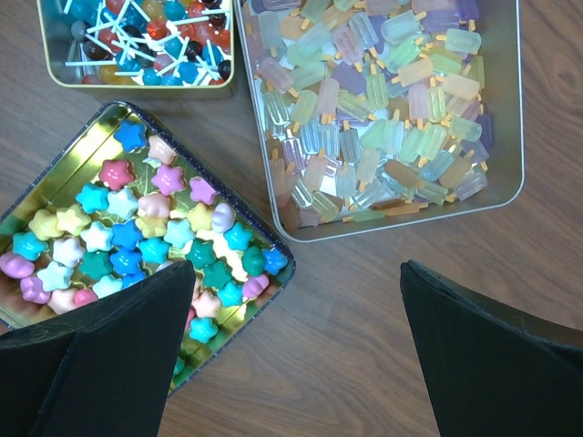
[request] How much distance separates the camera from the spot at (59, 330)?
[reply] About 7.5 cm
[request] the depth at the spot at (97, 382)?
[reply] About 7.9 cm
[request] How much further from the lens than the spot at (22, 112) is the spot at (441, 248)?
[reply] About 5.8 cm
